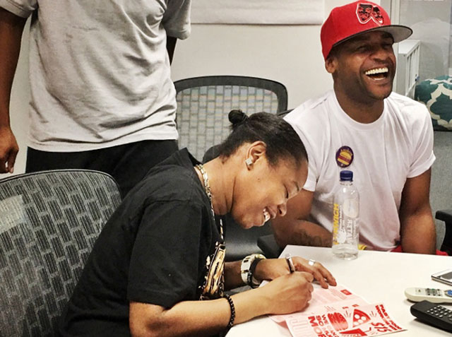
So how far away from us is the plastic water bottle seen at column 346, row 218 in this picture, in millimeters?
It's about 2185 mm away.
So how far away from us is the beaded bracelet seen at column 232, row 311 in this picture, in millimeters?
It's about 1701 mm away.
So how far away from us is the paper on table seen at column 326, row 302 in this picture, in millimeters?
It's about 1779 mm away.
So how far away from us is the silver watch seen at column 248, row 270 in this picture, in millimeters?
It's about 1992 mm away.
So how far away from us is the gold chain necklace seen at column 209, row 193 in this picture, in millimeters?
It's about 1804 mm away.
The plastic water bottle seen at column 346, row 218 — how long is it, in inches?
Best guess, 8.5 in.
